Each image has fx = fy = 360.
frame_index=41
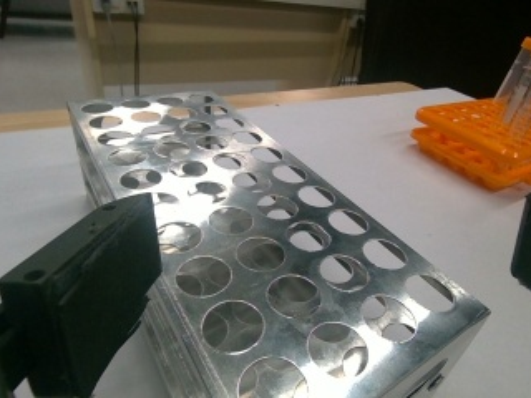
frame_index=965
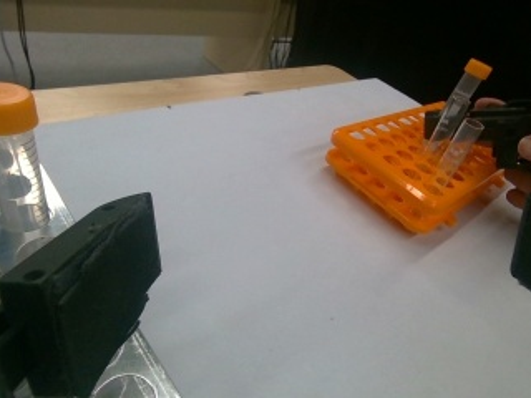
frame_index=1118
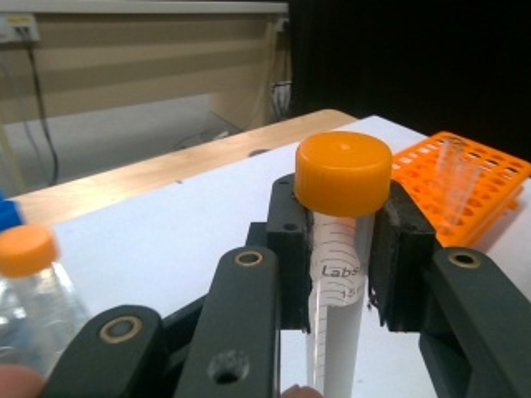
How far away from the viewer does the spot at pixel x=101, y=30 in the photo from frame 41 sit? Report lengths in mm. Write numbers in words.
one thousand three hundred seventy-seven millimetres
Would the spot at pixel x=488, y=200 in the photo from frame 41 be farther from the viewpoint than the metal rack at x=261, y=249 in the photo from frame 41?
yes
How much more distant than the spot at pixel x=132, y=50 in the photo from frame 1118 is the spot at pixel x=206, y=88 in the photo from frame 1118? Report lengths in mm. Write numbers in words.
two hundred ninety-two millimetres
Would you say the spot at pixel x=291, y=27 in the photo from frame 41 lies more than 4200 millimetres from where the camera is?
no
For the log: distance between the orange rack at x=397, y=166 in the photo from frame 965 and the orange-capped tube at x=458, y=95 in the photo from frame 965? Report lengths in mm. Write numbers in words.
eighty-eight millimetres
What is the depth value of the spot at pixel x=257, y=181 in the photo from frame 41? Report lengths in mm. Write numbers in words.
one hundred eighty-five millimetres
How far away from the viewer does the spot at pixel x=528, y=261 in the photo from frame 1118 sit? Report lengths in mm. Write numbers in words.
three hundred thirty-nine millimetres
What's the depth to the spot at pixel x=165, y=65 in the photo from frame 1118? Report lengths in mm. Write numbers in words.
one thousand five hundred sixty-six millimetres
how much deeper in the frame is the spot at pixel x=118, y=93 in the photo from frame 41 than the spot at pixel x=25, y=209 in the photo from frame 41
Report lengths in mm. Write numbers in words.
one thousand two hundred sixty-eight millimetres
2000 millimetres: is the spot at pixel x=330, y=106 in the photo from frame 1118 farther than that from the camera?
no
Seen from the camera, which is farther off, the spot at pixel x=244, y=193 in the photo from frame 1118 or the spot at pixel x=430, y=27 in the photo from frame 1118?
the spot at pixel x=430, y=27 in the photo from frame 1118
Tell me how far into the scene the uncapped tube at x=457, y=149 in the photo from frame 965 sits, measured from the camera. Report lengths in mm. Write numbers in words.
two hundred sixty-four millimetres
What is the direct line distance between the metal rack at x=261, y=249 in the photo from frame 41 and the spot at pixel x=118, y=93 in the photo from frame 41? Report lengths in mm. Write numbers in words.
one thousand five hundred seventy-eight millimetres
